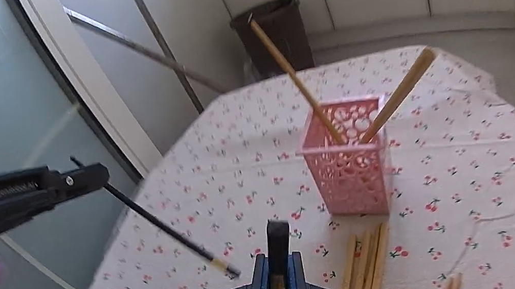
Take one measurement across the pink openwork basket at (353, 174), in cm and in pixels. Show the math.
Physical size: about 11.8 cm
Edge pixels: (337, 101), (352, 214)
Size in the image = sqrt((352 - 337)^2 + (214 - 101)^2) = 114 px
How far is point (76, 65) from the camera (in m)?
0.427
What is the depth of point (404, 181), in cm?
33.6
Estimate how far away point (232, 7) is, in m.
1.140
